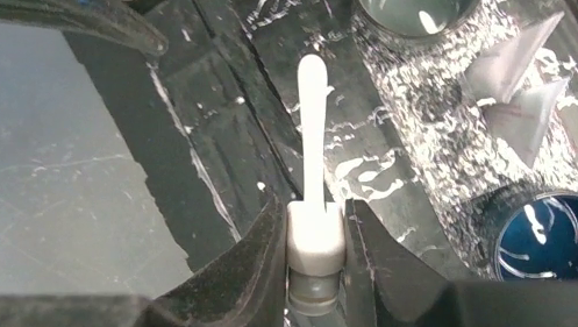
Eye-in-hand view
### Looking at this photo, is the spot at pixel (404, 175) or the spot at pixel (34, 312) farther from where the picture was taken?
the spot at pixel (404, 175)

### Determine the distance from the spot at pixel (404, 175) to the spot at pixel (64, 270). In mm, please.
331 millimetres

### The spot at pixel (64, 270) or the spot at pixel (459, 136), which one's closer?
the spot at pixel (459, 136)

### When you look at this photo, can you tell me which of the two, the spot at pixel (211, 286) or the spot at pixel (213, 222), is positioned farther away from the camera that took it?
the spot at pixel (213, 222)

